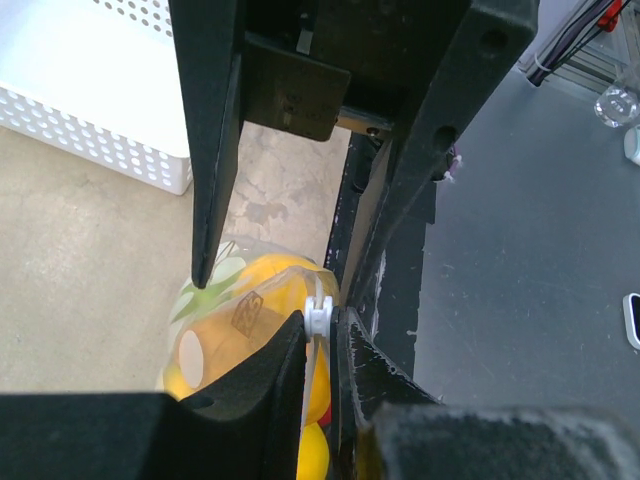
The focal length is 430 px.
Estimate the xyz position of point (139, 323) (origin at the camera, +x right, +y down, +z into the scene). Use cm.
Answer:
(-16.2, 7.5, 39.6)

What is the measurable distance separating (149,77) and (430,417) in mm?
569

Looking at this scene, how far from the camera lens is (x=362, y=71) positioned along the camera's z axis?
15.1cm

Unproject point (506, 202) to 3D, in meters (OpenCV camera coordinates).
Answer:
(0.259, -0.052, 0.579)

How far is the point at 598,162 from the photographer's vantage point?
2.230 feet

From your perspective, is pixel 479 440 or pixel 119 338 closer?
pixel 479 440

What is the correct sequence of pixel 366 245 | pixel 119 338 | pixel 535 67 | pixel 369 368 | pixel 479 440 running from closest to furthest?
1. pixel 479 440
2. pixel 369 368
3. pixel 366 245
4. pixel 119 338
5. pixel 535 67

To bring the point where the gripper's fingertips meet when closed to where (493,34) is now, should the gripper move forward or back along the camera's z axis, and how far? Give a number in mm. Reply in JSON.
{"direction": "back", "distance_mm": 31}

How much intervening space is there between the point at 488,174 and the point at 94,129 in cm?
48.3

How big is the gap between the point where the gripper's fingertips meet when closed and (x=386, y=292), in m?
0.329

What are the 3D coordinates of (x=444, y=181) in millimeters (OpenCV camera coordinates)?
(167, -78, 566)

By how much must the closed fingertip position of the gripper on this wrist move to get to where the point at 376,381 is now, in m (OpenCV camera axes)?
(0.009, 0.002, -0.065)

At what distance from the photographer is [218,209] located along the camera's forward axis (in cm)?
15.5

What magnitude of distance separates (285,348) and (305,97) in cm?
10.3

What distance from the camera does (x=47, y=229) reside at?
16.24 inches

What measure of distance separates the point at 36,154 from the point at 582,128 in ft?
2.582

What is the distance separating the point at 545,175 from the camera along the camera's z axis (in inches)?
24.75

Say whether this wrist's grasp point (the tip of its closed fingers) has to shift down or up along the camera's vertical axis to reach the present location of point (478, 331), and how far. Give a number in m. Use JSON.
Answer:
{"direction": "down", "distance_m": 0.079}

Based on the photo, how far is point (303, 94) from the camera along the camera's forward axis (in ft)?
0.544

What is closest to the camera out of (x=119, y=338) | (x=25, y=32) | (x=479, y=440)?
(x=479, y=440)

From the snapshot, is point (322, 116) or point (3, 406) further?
point (322, 116)

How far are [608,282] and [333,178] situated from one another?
40.8cm

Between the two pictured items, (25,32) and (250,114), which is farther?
(25,32)

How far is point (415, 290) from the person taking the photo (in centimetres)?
47.8

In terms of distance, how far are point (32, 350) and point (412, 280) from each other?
1.194ft

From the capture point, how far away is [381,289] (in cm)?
46.8

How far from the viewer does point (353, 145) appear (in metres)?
0.558
